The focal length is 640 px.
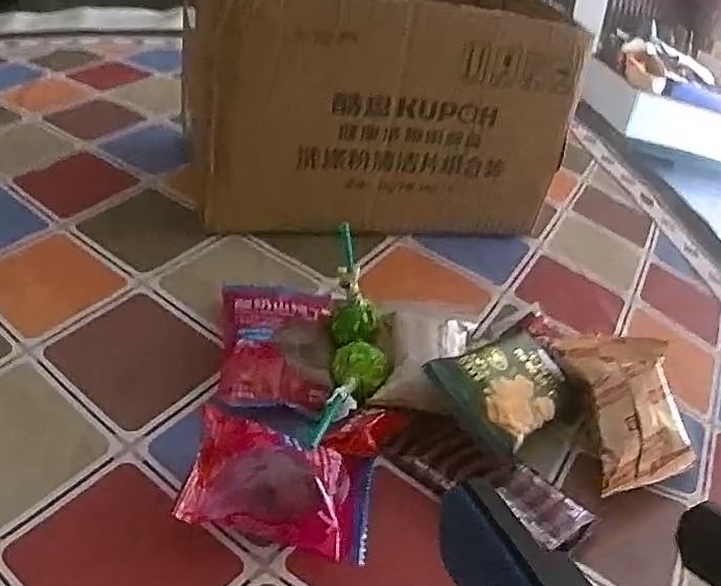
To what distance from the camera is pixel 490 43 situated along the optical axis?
333 mm

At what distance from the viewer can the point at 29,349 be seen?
0.273 m

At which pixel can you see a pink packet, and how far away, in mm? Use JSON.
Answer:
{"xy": [267, 492], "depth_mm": 216}

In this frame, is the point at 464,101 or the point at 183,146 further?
the point at 183,146

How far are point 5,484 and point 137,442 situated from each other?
5.8cm

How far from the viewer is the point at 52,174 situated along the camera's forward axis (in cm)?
39.8

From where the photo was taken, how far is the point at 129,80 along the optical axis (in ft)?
1.802

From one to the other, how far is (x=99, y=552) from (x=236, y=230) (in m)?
0.213

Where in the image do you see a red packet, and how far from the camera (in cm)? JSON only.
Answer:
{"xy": [273, 352], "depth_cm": 28.3}

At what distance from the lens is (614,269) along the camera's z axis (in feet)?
1.438

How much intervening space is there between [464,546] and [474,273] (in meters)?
0.300

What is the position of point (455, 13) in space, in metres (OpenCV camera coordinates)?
(0.057, -0.146, 0.316)

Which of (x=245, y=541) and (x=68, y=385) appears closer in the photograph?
(x=245, y=541)

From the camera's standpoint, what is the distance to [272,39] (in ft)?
0.980

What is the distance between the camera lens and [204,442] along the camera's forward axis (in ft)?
0.728

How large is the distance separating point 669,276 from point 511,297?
0.163 meters

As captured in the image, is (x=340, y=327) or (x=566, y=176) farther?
(x=566, y=176)

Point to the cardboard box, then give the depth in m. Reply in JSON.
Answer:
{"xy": [382, 107], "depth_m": 0.342}

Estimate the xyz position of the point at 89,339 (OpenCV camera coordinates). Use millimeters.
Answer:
(-129, 23, 288)

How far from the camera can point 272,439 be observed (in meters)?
0.224
